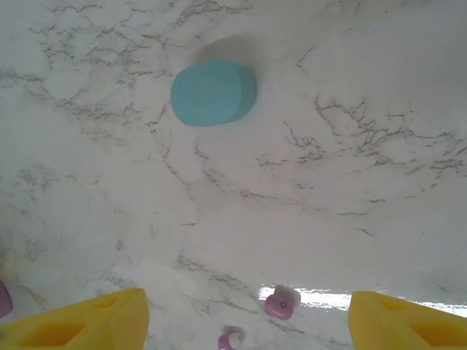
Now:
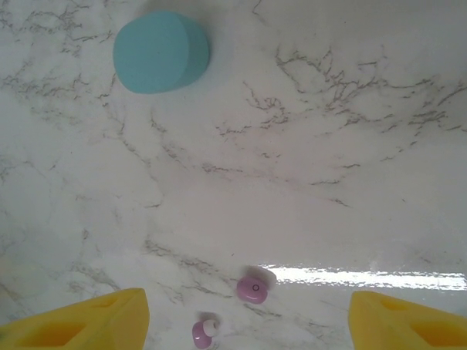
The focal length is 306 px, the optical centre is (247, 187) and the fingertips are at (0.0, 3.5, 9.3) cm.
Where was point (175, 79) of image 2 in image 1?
[226, 116]
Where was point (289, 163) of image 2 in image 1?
[321, 195]
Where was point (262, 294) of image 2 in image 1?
[288, 311]
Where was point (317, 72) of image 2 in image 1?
[351, 119]
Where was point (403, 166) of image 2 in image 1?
[424, 204]
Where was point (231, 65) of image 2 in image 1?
[274, 106]
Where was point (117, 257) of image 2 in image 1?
[148, 269]
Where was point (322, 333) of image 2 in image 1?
out of view
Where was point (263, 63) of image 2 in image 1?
[303, 108]
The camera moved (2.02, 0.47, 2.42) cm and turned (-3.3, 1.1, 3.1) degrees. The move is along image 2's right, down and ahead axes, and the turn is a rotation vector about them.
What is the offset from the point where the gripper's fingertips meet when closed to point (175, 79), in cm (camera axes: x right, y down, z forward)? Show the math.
Same point in image 1: (226, 116)
Lens distortion: small
With the camera's turn undone = (226, 116) rotated by (3.3, -1.1, -3.1) degrees = (215, 98)
Disparity in x = 215 - 175 = 40 px
Pixels from centre = 215 - 247 = -32 px
Depth = (focal length × move right - pixels from centre × move ahead) / disparity = (306 × 2.02 - (-32) × 2.42) / 40 = (618.12 - (-77.44)) / 40 = 695.56 / 40 = 17.4 cm
Right of the camera = (x - centre x) × depth / focal length = (175 - 247) × 17.4 / 306 = -4.1 cm
Down from the camera = (y - centre y) × depth / focal length = (79 - 187) × 17.4 / 306 = -6.1 cm
Offset = (right, down, depth) - fingertips = (-4.1, -6.1, 17.4) - (0.0, 3.5, 9.3) = (-4.1, -9.6, 8.1) cm
If I closed now, would that point be between the fingertips? no
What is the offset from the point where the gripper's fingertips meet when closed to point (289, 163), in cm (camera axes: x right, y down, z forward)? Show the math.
Same point in image 1: (321, 195)
Lens distortion: small
With the camera's turn undone = (321, 195) rotated by (3.3, -1.1, -3.1) degrees = (315, 174)
Disparity in x = 315 - 289 = 26 px
Pixels from centre = 315 - 247 = 68 px
Depth = (focal length × move right - pixels from centre × move ahead) / disparity = (306 × 2.02 - 68 × 2.42) / 26 = (618.12 - 164.56) / 26 = 453.56 / 26 = 17.4 cm
Right of the camera = (x - centre x) × depth / focal length = (289 - 247) × 17.4 / 306 = 2.4 cm
Down from the camera = (y - centre y) × depth / focal length = (163 - 187) × 17.4 / 306 = -1.4 cm
Offset = (right, down, depth) - fingertips = (2.4, -1.4, 17.4) - (0.0, 3.5, 9.3) = (2.4, -4.9, 8.1) cm
If I closed now, would that point be between the fingertips? no
